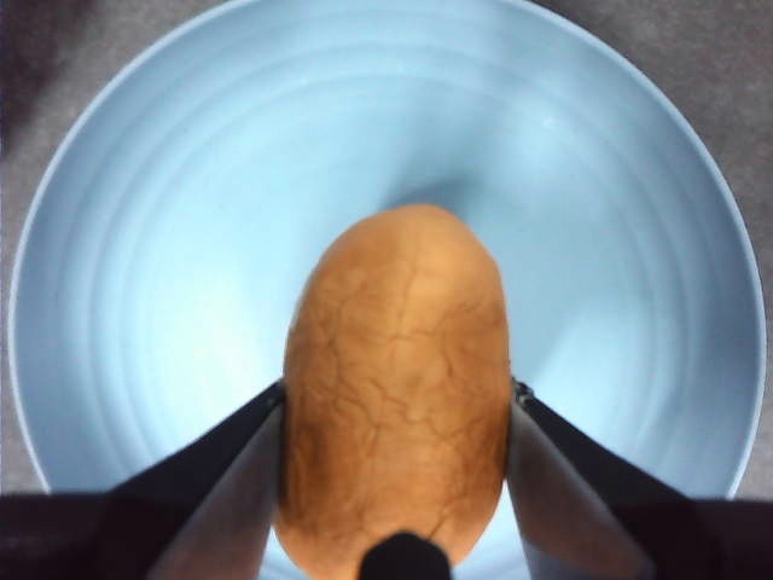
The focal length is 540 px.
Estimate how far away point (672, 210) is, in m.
0.147
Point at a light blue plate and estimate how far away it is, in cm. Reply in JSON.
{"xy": [278, 121], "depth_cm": 15.4}
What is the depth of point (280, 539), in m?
0.115
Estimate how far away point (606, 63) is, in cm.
13.2
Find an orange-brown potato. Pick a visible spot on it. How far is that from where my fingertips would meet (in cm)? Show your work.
Where the fingertips would meet: at (395, 393), depth ≈ 13.4 cm
Orange-brown potato: at (399, 363), depth ≈ 10.3 cm
Ahead = object depth − fingertip depth = 10.3 − 13.4 = -3.1 cm
Right of the fingertips ≈ 0.1 cm
Down from the fingertips ≈ -1.2 cm
Straight-line distance = √(ahead² + right² + down²) = √((-3.1)² + 0.1² + (-1.2)²) = 3.3 cm
